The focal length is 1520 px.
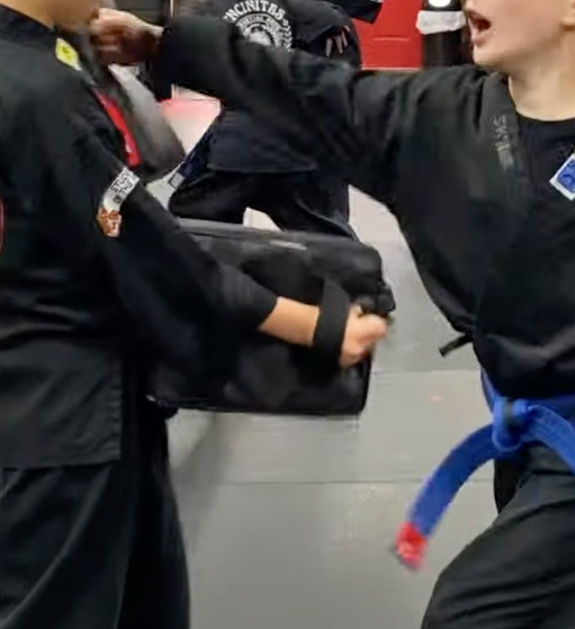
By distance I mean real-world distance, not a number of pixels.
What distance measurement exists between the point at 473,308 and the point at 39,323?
0.54 metres

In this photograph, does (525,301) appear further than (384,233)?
No

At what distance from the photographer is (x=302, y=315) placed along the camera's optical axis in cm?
176

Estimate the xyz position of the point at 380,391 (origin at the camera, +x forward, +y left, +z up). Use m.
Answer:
(4.24, -0.26, -0.22)

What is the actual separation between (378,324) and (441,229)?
0.18m

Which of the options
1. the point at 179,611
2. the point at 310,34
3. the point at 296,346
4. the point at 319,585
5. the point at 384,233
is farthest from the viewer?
the point at 384,233

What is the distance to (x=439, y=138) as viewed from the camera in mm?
1894

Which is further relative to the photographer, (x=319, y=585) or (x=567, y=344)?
(x=319, y=585)

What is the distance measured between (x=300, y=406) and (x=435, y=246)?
11.0 inches

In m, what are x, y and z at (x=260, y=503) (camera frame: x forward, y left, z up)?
(3.41, 0.06, -0.42)

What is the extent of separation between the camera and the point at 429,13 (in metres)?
11.9

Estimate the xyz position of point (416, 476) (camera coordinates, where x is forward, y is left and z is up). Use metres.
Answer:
(3.59, -0.30, -0.38)

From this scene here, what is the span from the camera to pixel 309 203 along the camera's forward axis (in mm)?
4290

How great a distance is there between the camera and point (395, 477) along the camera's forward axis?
11.8ft

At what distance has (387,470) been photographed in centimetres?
363

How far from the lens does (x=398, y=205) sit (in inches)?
76.9

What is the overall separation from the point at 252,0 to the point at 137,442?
2549 millimetres

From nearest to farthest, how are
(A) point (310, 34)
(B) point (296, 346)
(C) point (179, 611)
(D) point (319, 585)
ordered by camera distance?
1. (B) point (296, 346)
2. (C) point (179, 611)
3. (D) point (319, 585)
4. (A) point (310, 34)

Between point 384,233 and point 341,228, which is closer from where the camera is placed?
point 341,228

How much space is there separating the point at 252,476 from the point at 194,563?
51 cm

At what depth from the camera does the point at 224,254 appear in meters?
1.83

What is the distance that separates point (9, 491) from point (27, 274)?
0.26 meters

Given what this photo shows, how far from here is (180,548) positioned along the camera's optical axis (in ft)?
6.84
